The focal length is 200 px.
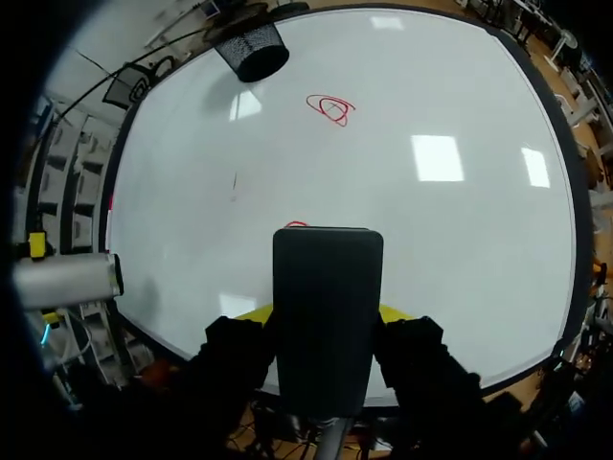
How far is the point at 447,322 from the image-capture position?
14.5 cm

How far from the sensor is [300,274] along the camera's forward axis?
0.087 meters

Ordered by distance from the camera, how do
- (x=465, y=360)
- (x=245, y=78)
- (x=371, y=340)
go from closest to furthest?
(x=371, y=340)
(x=465, y=360)
(x=245, y=78)

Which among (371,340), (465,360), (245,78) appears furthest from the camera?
(245,78)

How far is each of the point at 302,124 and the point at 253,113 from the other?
2.75 inches

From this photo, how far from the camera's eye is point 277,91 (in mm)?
198

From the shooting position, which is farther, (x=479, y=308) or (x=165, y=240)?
(x=165, y=240)

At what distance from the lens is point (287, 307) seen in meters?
0.087

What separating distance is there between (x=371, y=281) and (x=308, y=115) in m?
0.178

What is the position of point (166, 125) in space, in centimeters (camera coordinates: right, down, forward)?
(-28.2, -19.3, 24.9)

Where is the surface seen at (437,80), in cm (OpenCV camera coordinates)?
(13.8, -17.7, 15.7)

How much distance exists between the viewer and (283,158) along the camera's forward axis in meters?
0.188

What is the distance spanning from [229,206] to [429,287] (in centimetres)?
21.0

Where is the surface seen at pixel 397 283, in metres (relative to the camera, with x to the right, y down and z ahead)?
(0.065, 0.045, 0.158)

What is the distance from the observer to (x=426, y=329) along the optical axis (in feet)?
0.232

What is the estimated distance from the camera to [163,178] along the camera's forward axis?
23.3 cm

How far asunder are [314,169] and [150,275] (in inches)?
11.61

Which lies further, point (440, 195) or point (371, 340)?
point (440, 195)

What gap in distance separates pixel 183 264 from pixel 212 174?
0.117 meters

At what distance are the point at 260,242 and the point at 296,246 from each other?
110mm

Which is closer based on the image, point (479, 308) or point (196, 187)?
point (479, 308)

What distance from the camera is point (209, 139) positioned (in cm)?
21.5

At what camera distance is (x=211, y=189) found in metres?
0.206
